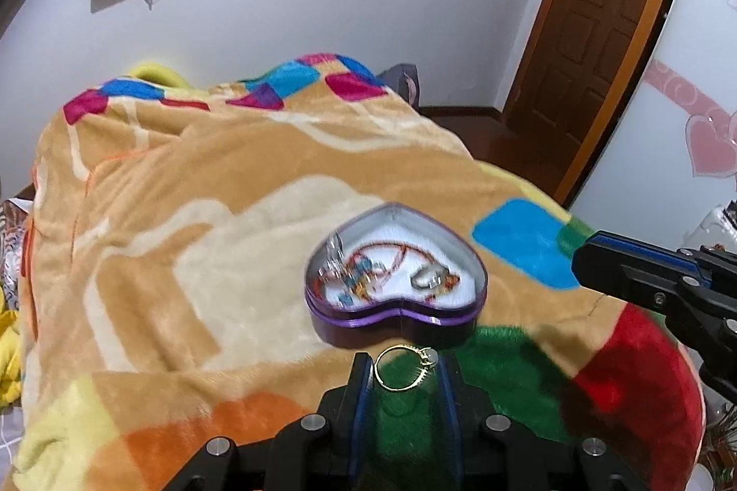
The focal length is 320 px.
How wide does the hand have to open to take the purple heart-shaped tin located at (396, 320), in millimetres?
To fit around the purple heart-shaped tin located at (396, 320), the fingers should spread 100 mm.

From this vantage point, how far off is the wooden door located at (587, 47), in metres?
The camera is separated from the wooden door located at (587, 47) by 1.192 m.

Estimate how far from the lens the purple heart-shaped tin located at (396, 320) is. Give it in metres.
The camera is separated from the purple heart-shaped tin located at (396, 320) by 0.165 m.

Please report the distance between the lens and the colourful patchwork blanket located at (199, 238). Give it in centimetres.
The colourful patchwork blanket located at (199, 238) has a depth from the camera of 20.0 cm.

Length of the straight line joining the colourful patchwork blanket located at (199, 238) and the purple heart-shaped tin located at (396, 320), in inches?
The 3D distance between the colourful patchwork blanket located at (199, 238) and the purple heart-shaped tin located at (396, 320) comes to 6.4 in.

